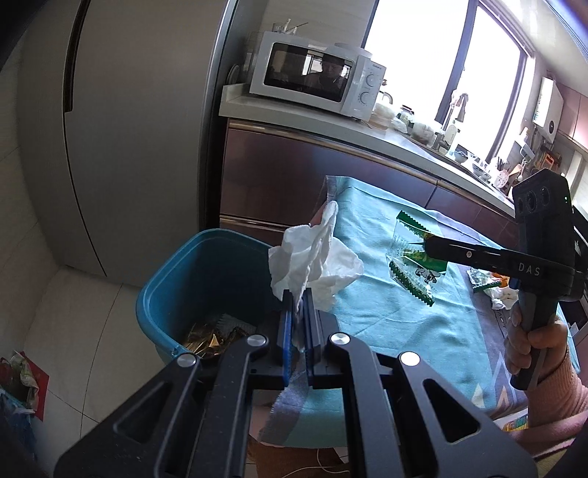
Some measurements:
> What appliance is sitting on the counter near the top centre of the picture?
A microwave oven
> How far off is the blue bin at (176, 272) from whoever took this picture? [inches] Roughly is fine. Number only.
11
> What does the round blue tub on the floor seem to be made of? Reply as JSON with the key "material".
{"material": "plastic"}
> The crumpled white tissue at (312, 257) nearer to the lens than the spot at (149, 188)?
Yes.
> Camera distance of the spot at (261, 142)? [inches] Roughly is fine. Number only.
23
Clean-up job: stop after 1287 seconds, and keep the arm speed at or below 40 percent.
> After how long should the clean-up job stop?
1287 seconds
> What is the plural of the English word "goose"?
Geese
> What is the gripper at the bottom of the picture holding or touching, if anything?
It is holding a crumpled, thin white sheet that looks like tissue or thin plastic.
